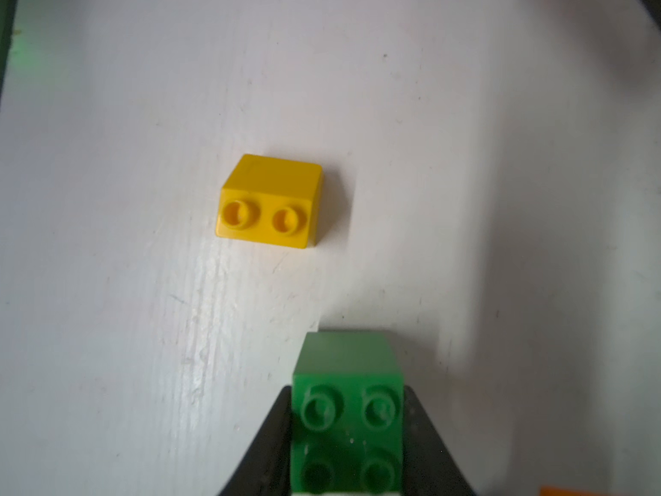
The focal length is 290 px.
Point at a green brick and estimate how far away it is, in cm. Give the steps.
Location: (346, 395)
Edges: (292, 411), (402, 413)
Apparent span = sqrt((402 - 292)^2 + (413 - 411)^2) = 110 px
True span: about 3.0 cm
Distance = focal length * true span / apparent span = 290 * 3.0 / 110 = 7.9 cm
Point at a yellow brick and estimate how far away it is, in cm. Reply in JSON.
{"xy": [269, 197], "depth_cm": 9.8}
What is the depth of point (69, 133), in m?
0.126
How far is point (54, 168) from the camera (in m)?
0.126
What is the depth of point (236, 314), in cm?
12.5
